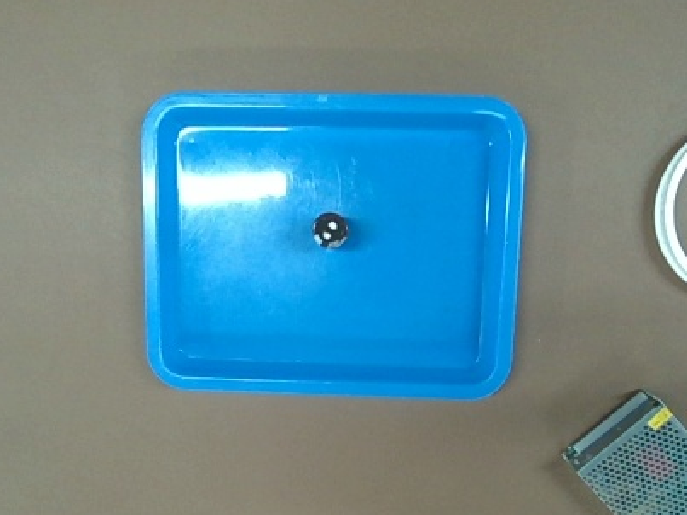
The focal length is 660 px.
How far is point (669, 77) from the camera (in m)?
0.577
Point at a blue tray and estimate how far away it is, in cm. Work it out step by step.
Position in the image: (399, 312)
Opposite edges: (146, 238), (517, 249)
Size in the image = sqrt((517 - 146)^2 + (249 - 238)^2) = 371 px
True size: about 33.1 cm
Depth = focal length * true size / size in the image = 660 * 33.1 / 371 = 58.9 cm
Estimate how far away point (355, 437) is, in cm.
64.2
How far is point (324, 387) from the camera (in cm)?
60.8
